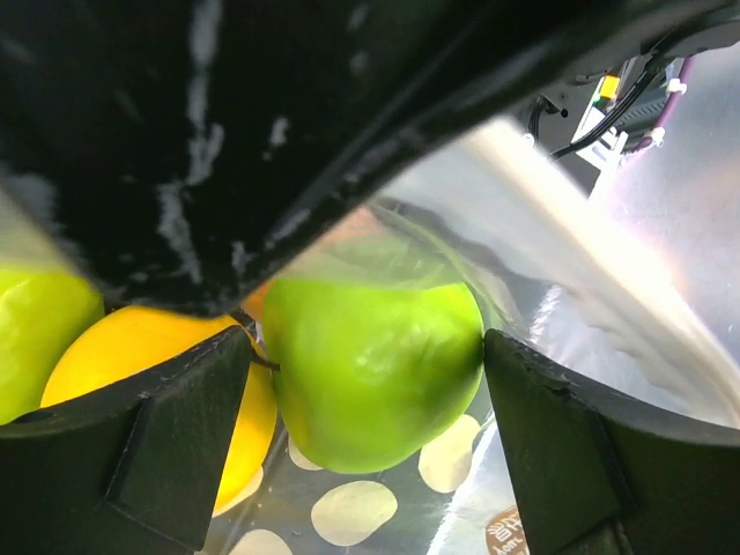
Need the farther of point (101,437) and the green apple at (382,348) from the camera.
green apple at (382,348)
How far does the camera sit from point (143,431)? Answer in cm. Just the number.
8.5
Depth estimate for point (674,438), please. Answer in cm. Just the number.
6.2
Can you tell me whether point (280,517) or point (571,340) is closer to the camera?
point (280,517)
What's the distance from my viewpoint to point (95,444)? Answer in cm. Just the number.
7.0
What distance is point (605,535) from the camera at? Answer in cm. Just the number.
7.5
